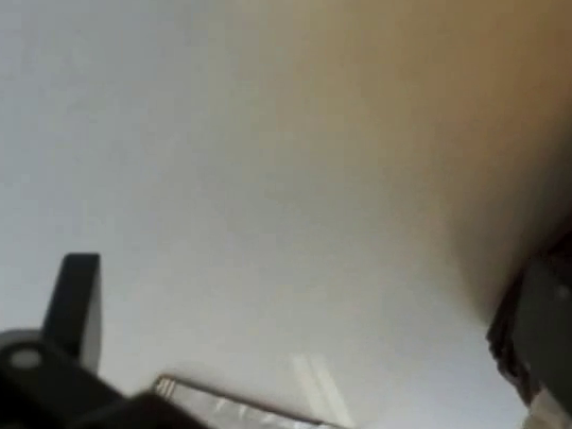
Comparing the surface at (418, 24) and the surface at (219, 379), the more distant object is the surface at (219, 379).
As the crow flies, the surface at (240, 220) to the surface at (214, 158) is 20 mm.
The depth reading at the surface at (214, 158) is 210 mm.
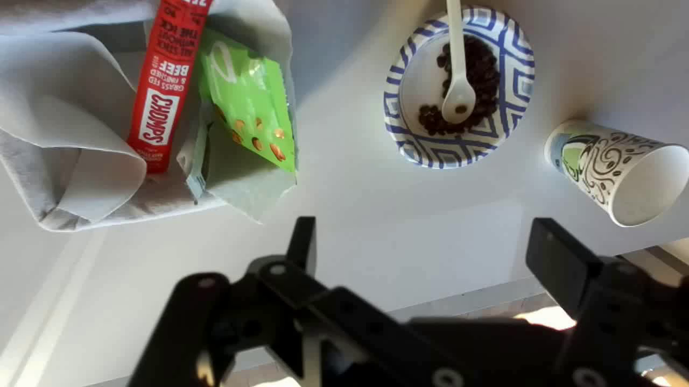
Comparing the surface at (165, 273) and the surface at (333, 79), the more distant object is the surface at (165, 273).
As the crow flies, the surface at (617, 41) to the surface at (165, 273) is 539 mm.
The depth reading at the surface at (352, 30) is 348 mm.
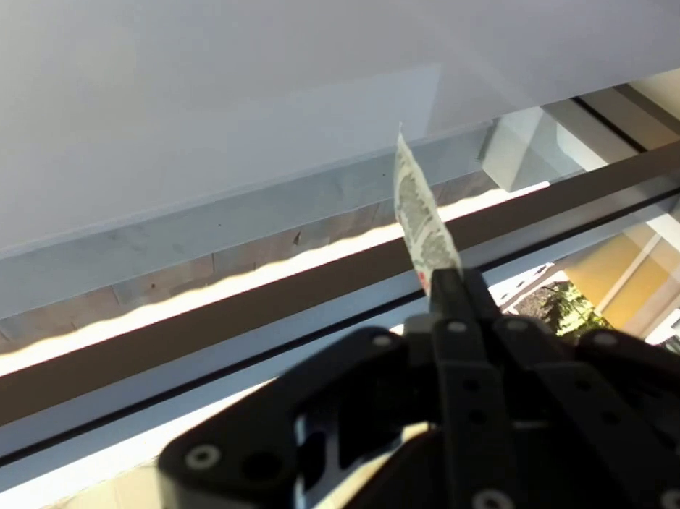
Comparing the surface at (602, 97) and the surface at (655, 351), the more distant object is the surface at (602, 97).
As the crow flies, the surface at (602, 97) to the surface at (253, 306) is 657 mm.
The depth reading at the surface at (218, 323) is 480 mm.
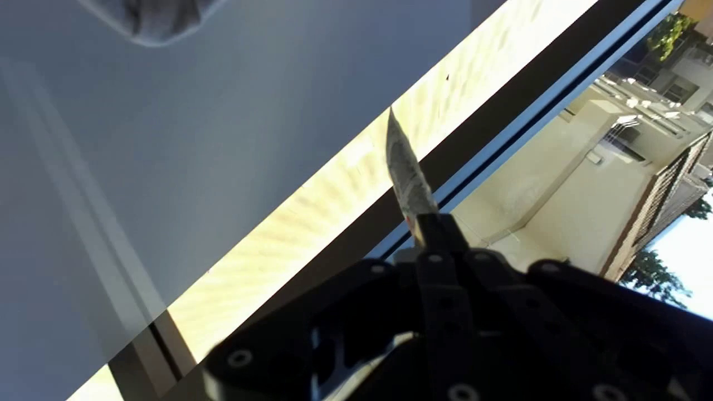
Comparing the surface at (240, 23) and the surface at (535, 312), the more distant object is the surface at (240, 23).
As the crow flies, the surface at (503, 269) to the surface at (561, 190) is 4592 mm.
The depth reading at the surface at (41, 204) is 253 mm.
